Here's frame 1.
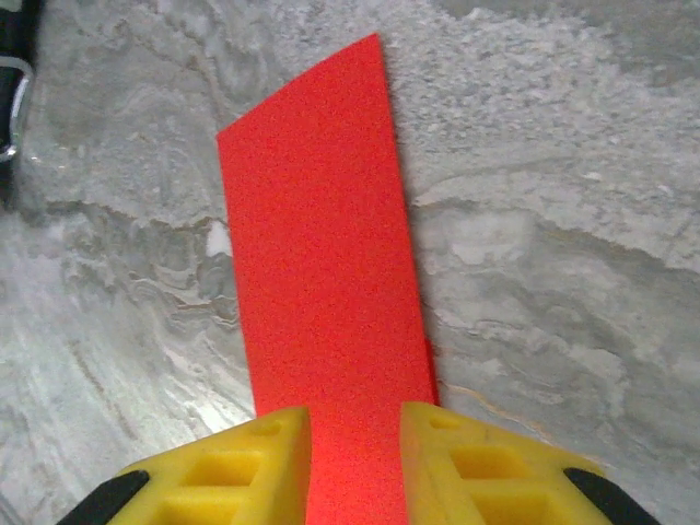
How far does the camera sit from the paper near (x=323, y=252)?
16.1 cm.
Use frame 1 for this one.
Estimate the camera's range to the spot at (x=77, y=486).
35.3 cm.
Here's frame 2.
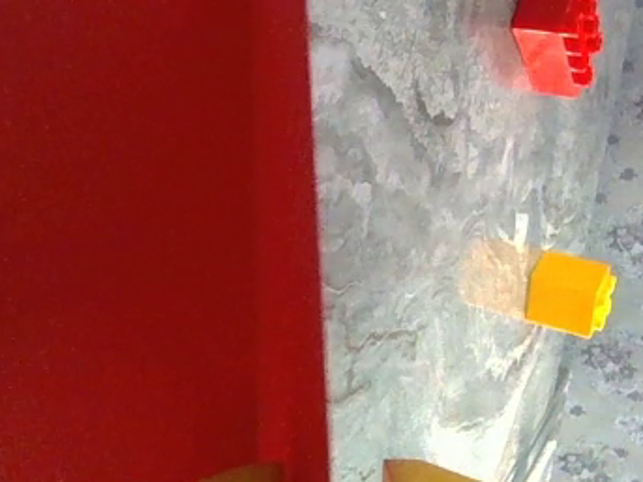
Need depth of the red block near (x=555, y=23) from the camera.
27.2 cm.
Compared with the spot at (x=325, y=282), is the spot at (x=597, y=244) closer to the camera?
No.
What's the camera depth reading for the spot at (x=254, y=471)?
8.6 cm.
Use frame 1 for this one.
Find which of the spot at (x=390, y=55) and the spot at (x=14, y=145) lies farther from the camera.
The spot at (x=14, y=145).
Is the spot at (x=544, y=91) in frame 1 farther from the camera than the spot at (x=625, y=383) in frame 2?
No.
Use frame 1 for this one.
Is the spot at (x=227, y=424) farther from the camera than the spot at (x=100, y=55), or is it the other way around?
The spot at (x=100, y=55).
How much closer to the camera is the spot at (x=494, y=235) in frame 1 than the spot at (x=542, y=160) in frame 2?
26.1 cm.
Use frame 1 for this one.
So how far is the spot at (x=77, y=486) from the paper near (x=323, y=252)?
34.8 cm.
